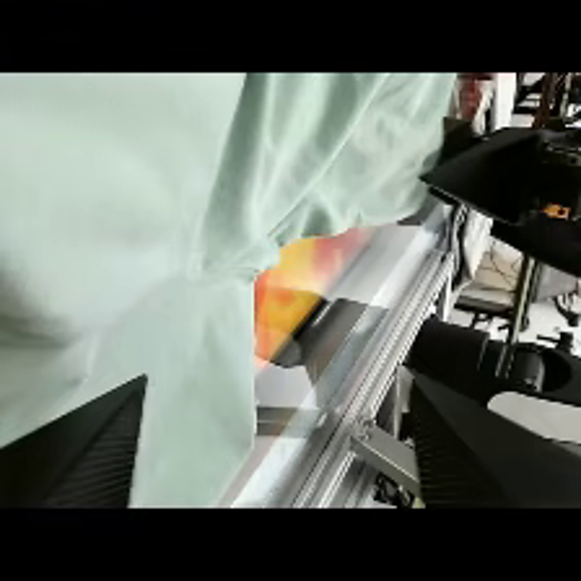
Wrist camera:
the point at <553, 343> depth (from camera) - 307.4 centimeters
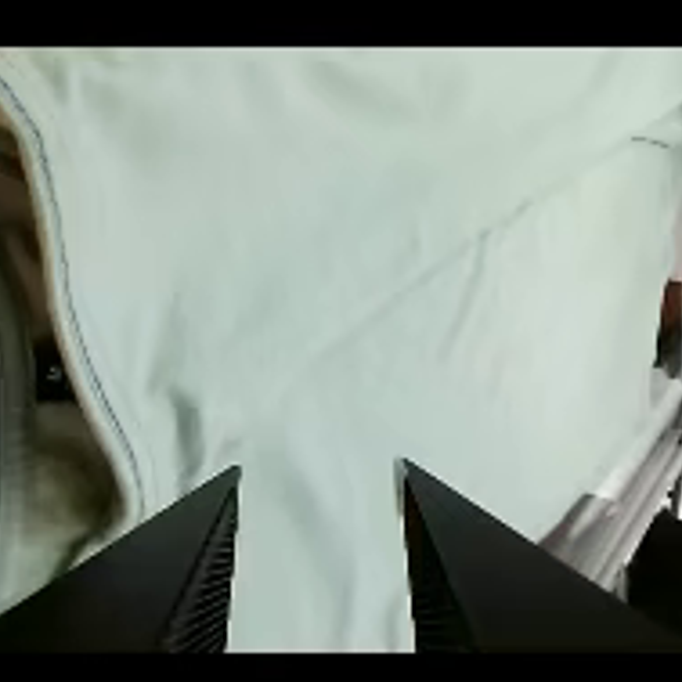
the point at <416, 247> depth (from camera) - 39.0 centimeters
